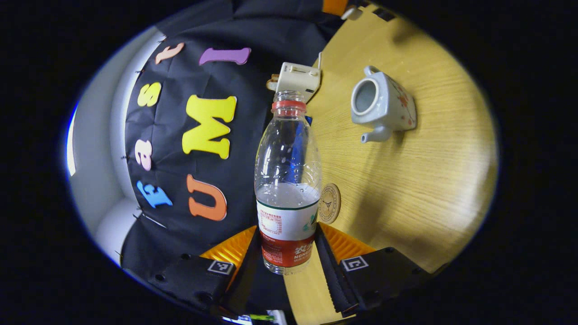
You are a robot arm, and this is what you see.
Question: From the camera, how far is the point at [207, 202] in m?
Answer: 0.675

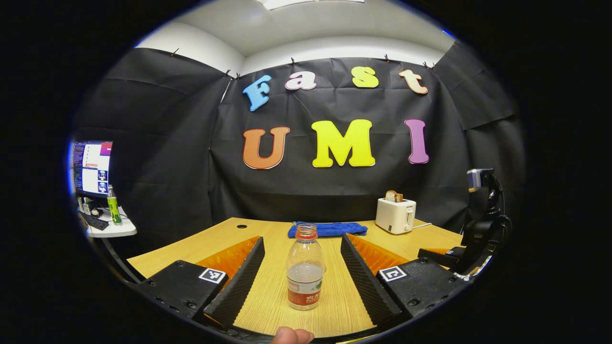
Question: From the camera, how far is the point at [425, 174] in m?
Answer: 0.661

